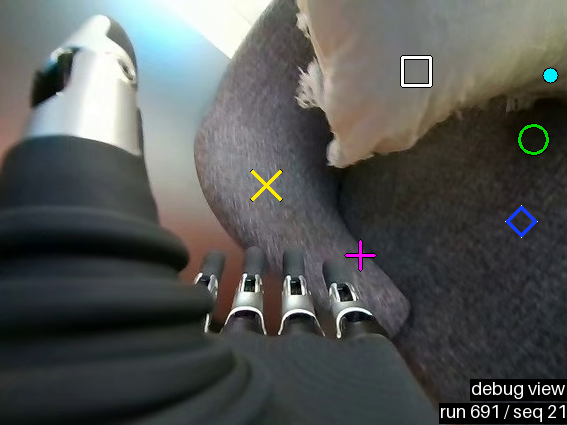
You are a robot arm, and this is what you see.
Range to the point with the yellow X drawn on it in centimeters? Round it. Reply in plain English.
Looks like 44 centimetres.
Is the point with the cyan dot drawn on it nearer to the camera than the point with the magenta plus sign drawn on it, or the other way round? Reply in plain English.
It's the point with the cyan dot drawn on it.
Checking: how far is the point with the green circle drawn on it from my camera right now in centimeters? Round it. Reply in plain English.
Roughly 30 centimetres from the viewpoint.
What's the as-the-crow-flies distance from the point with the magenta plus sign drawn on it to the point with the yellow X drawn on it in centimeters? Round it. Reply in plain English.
Around 19 centimetres.
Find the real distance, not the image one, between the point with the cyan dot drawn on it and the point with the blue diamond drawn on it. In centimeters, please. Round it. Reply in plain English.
About 15 centimetres, straight-line.
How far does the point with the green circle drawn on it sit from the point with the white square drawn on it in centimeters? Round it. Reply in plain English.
I get 19 centimetres.
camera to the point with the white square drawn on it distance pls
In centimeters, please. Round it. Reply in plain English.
About 25 centimetres from the camera.
